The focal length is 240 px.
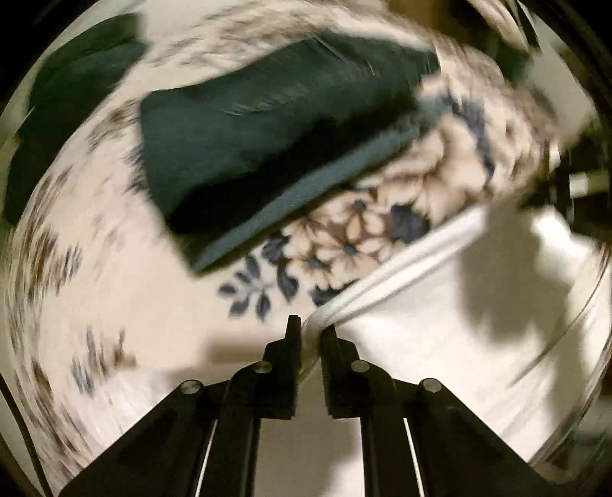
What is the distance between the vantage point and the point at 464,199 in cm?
21.9
